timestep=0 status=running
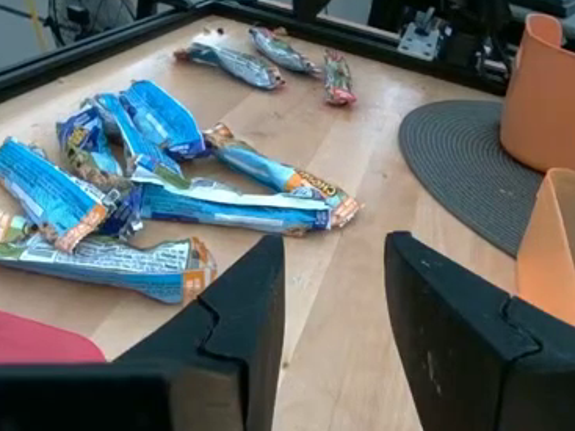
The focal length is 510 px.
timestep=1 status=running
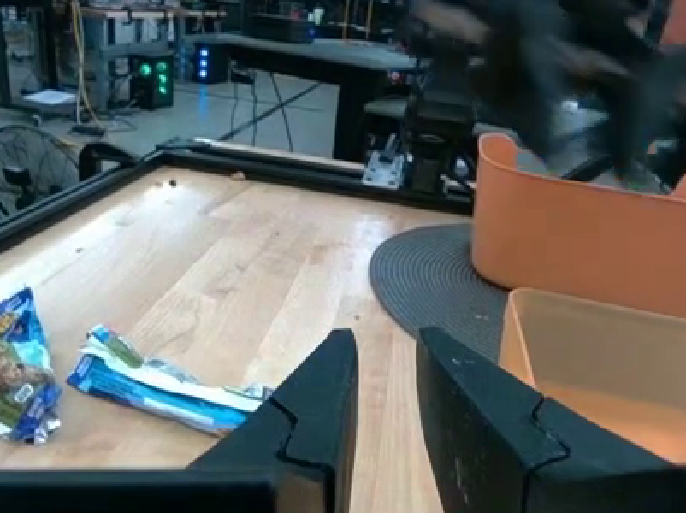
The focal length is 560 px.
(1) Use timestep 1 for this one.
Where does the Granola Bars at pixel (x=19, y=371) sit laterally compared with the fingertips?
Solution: 180 mm to the left
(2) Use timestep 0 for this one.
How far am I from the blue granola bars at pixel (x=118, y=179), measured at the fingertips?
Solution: 233 mm
